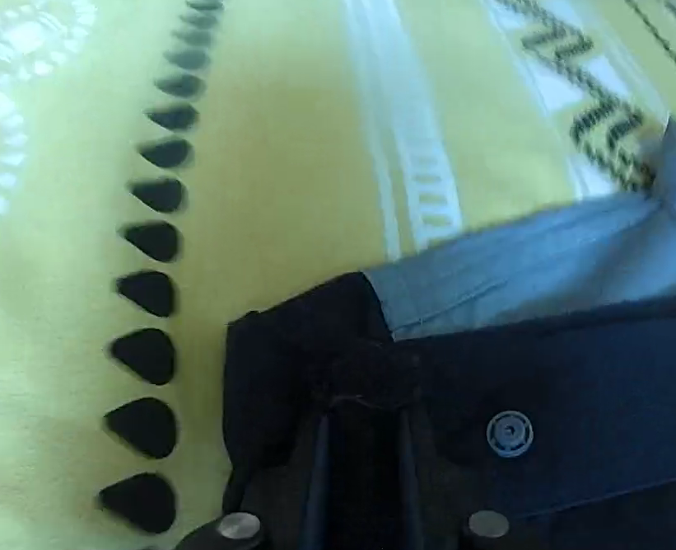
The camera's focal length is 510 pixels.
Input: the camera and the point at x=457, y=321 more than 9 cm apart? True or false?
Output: true
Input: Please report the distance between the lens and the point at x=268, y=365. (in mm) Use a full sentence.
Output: The distance between the lens and the point at x=268, y=365 is 123 mm.
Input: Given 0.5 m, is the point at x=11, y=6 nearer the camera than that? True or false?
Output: true
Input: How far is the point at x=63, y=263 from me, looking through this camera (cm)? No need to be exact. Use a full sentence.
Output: Along the camera's viewing axis, the point at x=63, y=263 is 14 cm out.
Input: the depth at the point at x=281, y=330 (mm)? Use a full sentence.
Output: Measured from the camera, the point at x=281, y=330 is 128 mm away.
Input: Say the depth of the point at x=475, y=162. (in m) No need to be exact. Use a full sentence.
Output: Measured from the camera, the point at x=475, y=162 is 0.19 m away.
